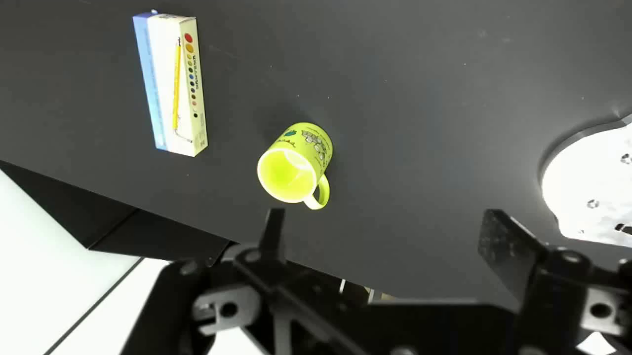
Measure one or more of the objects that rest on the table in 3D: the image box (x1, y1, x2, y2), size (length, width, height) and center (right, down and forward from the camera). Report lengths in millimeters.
1. pencil box: [133, 11, 208, 156], [207, 79, 44], [-216, -142, 562] mm

